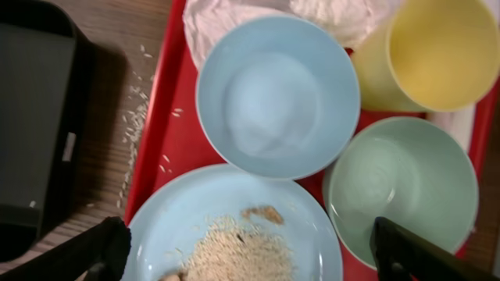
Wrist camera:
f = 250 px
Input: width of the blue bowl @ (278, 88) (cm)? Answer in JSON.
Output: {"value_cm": 11.8}
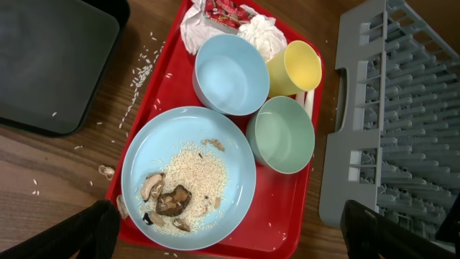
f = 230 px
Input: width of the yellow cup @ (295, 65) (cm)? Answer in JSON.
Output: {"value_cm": 8.4}
